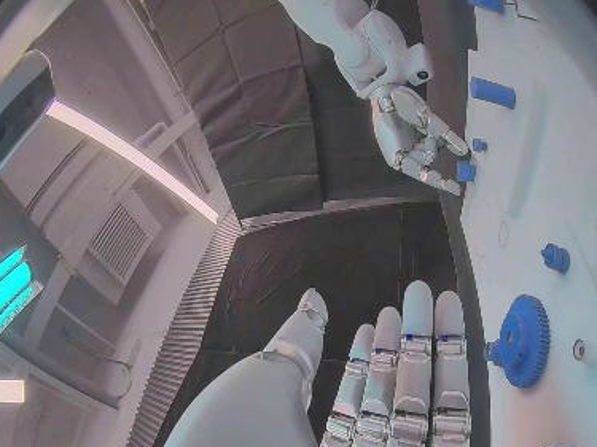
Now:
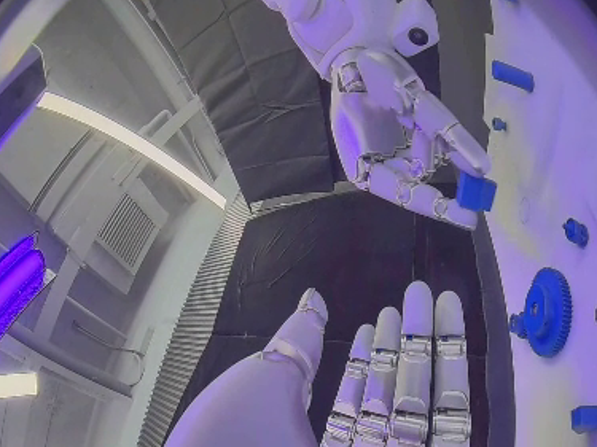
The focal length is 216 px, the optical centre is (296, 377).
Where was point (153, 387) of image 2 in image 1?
[140, 400]
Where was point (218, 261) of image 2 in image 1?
[208, 276]
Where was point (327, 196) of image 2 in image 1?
[315, 215]
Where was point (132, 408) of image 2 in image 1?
[119, 420]
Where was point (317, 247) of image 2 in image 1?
[305, 265]
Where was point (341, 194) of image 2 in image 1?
[330, 213]
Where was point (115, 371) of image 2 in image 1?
[103, 382]
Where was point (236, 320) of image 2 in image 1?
[224, 336]
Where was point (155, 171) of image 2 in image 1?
[148, 182]
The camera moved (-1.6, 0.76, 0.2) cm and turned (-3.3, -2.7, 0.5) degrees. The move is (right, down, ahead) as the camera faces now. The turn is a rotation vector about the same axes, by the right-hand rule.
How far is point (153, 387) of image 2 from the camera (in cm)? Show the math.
In image 1: (140, 400)
Lens distortion: too large to triangulate
Estimated depth ≈ 162.2 cm
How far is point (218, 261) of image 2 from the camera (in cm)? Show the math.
In image 1: (208, 276)
Lens distortion: too large to triangulate
Estimated depth ≈ 149.3 cm
